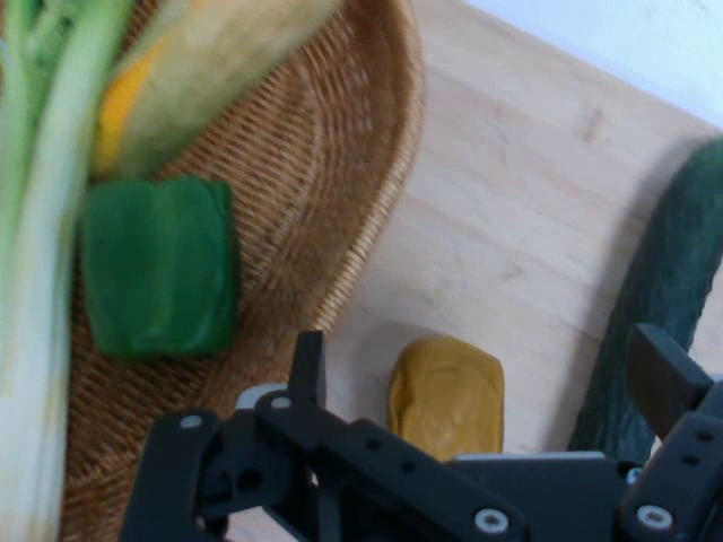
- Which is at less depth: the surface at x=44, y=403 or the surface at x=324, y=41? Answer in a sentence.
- The surface at x=44, y=403 is the nearer one.
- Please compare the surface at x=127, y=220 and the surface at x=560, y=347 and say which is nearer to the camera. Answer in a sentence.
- The surface at x=127, y=220 is nearer the lens.
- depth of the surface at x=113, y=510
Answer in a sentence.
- It's 31.0 cm away.
